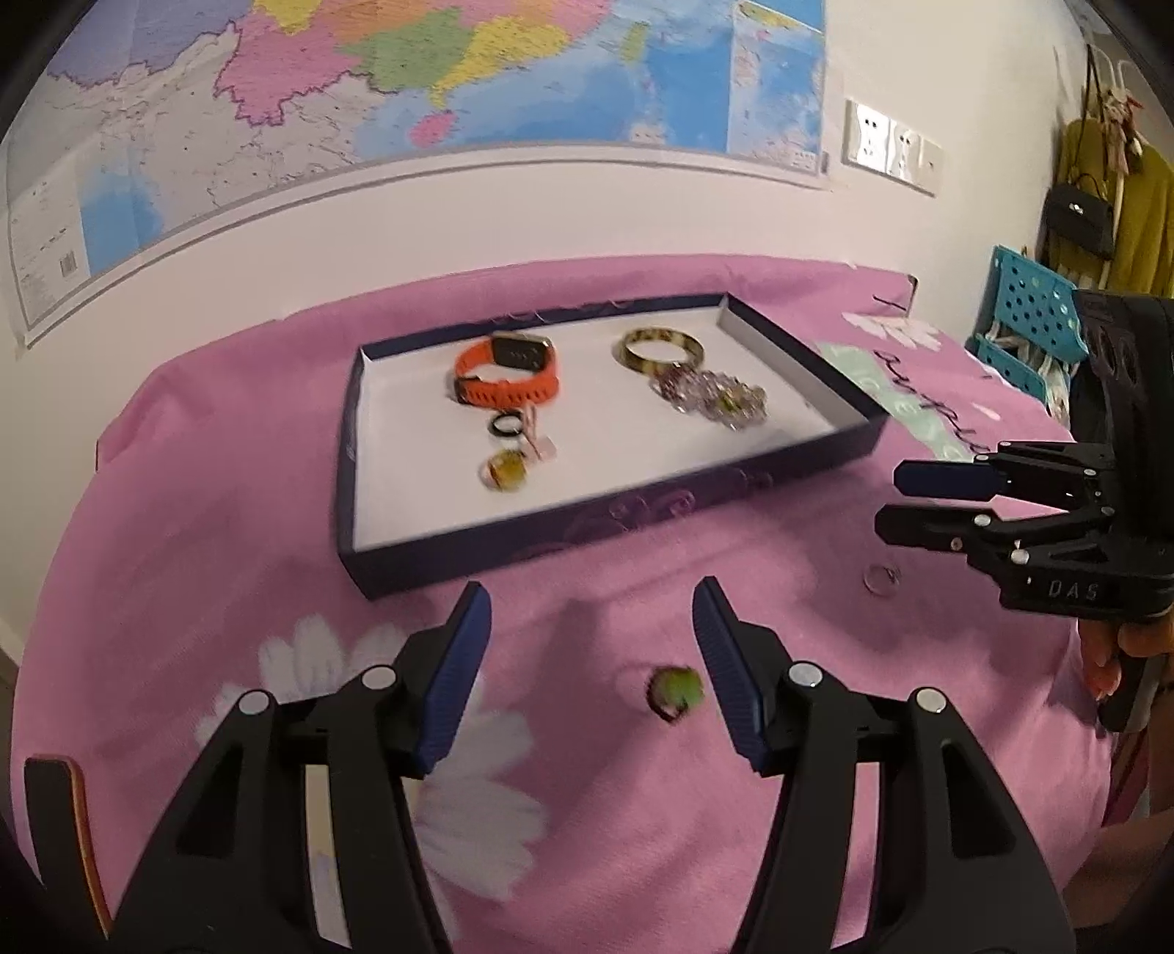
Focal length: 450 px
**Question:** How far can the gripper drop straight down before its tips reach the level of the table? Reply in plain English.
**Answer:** The drop is 4.4 cm.

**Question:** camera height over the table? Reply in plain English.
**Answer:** It's 15.8 cm up.

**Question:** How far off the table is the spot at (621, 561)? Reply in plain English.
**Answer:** Its height is 0.0 cm.

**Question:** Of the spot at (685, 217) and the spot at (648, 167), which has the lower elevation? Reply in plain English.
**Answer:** It's the spot at (685, 217).

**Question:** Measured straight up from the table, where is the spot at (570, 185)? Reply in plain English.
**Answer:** Its height is 11.2 cm.

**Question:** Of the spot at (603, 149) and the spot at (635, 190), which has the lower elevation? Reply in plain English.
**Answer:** It's the spot at (635, 190).

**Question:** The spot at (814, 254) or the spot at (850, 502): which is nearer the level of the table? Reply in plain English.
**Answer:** The spot at (850, 502) is lower.

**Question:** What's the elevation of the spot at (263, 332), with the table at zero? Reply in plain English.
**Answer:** It's 3.7 cm up.

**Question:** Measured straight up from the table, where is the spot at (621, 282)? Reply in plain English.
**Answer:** It's 2.1 cm up.

